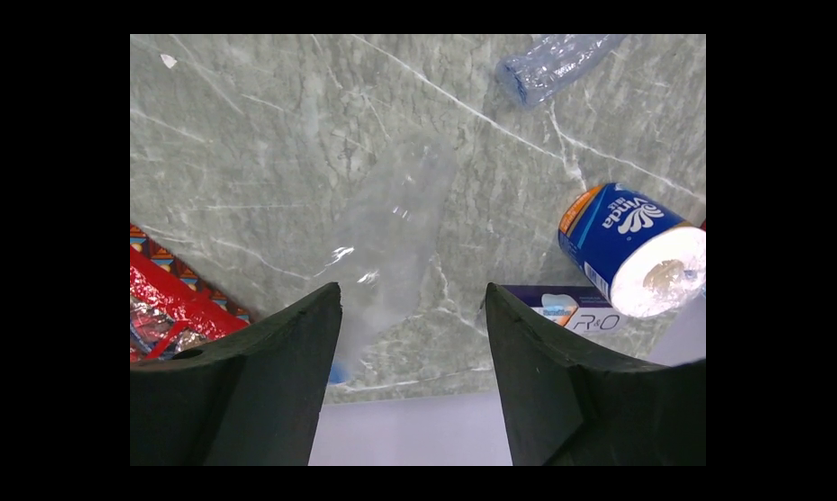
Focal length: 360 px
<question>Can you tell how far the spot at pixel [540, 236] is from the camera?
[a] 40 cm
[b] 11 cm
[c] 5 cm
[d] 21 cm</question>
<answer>[a]</answer>
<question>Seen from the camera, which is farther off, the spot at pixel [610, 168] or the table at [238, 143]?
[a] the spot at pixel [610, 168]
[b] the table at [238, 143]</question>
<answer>[a]</answer>
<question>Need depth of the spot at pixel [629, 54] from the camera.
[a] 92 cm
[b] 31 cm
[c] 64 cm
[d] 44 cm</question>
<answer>[b]</answer>
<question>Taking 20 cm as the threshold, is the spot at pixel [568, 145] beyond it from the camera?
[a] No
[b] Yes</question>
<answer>[b]</answer>
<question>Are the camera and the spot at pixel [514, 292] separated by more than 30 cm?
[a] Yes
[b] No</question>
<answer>[a]</answer>
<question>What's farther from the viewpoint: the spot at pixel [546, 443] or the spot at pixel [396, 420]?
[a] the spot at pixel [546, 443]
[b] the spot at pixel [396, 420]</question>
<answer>[b]</answer>
